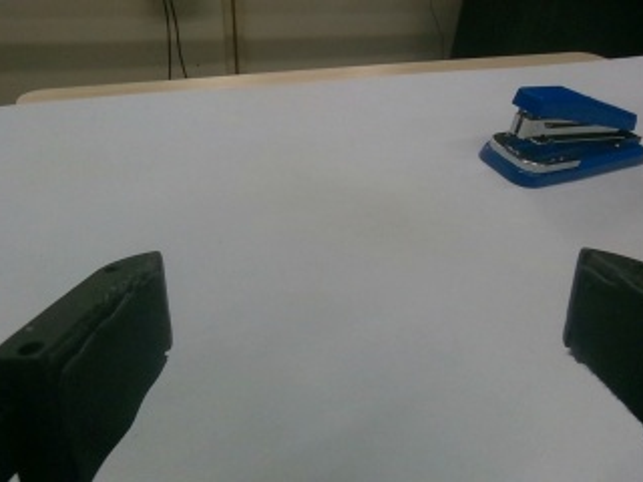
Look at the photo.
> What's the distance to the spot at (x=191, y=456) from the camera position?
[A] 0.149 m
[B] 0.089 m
[A] 0.149 m
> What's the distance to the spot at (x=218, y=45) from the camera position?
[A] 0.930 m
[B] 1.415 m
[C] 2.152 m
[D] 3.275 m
[B] 1.415 m
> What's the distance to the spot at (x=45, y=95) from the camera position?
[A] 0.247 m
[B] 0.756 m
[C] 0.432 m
[C] 0.432 m
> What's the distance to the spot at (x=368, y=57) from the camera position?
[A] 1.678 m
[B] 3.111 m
[A] 1.678 m
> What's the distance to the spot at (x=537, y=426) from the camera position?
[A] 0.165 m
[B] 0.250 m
[A] 0.165 m
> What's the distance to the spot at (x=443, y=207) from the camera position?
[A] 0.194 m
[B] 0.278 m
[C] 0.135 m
[B] 0.278 m
